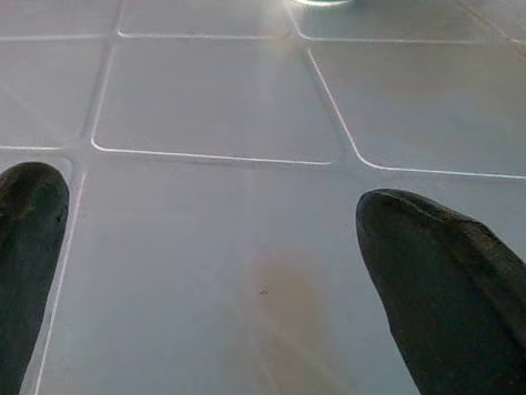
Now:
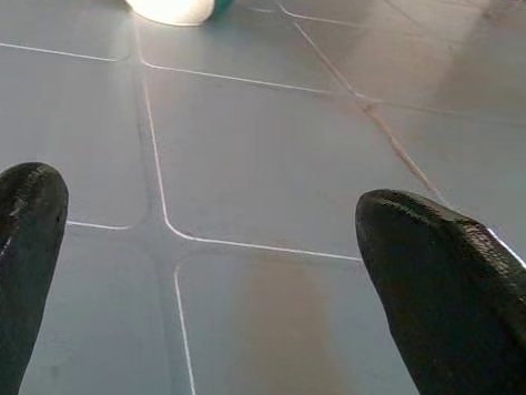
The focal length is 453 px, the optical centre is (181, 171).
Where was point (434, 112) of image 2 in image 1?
out of view
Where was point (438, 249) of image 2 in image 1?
on the gripper
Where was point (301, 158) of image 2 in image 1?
[465, 101]
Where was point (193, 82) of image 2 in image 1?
[351, 48]
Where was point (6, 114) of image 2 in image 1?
[209, 88]
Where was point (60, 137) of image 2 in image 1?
[256, 101]
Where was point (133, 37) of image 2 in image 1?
[288, 17]
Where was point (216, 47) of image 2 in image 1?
[364, 14]
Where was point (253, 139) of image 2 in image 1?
[417, 89]
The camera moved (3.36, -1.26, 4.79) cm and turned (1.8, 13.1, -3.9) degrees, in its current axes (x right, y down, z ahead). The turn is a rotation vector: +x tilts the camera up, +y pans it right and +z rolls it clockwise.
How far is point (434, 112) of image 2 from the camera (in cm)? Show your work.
Same point in image 1: out of view, so can't triangulate
Depth: about 23.3 cm
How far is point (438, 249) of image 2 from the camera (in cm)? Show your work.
Same point in image 1: it moves with the camera, so can't triangulate
Depth: about 7.4 cm
